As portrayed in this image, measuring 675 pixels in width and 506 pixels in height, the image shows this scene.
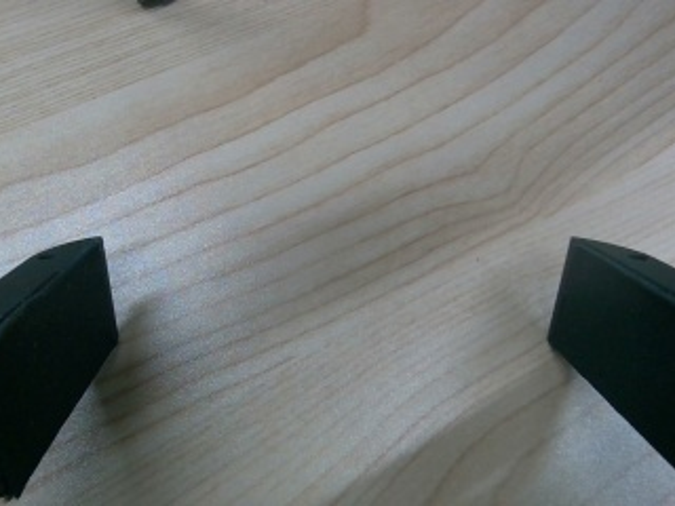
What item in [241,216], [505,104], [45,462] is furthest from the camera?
[505,104]

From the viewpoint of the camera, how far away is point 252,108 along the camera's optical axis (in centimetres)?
12.1

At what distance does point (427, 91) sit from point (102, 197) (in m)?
0.09

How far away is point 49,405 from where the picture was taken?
63 mm

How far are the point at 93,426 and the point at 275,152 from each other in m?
0.07

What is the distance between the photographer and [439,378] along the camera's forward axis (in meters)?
0.10

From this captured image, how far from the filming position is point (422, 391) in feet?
0.31

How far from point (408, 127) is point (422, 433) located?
0.08m

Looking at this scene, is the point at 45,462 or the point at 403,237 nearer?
the point at 45,462

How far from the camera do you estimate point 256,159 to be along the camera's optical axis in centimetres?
11.4

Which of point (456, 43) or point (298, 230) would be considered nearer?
point (298, 230)

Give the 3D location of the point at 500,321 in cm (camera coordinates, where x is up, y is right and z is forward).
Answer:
(-1.5, 3.6, 10.4)

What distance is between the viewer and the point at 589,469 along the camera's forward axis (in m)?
0.09

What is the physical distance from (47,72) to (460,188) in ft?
0.38

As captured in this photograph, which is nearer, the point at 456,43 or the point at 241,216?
the point at 241,216

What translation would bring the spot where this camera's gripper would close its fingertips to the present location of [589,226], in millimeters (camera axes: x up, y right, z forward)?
(14, 62, 3)

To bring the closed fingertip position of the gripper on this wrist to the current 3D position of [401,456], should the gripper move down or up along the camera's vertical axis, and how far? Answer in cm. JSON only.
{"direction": "down", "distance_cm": 3.2}

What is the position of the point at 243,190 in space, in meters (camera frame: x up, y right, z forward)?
(0.015, -0.023, 0.110)

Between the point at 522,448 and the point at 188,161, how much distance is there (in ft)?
0.32

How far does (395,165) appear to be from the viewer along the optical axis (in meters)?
0.12

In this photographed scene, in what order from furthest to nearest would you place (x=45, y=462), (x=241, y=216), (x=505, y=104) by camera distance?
(x=505, y=104) > (x=241, y=216) > (x=45, y=462)

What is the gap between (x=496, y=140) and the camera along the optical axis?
4.92 inches

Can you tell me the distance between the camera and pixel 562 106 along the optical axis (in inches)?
5.23

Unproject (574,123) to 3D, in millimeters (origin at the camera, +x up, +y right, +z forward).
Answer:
(35, 64, 131)

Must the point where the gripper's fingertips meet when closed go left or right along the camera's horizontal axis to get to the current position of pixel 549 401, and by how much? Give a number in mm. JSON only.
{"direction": "right", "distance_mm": 44}

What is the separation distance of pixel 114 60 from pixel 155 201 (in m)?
0.05

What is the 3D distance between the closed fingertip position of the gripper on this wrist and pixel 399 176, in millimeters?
32
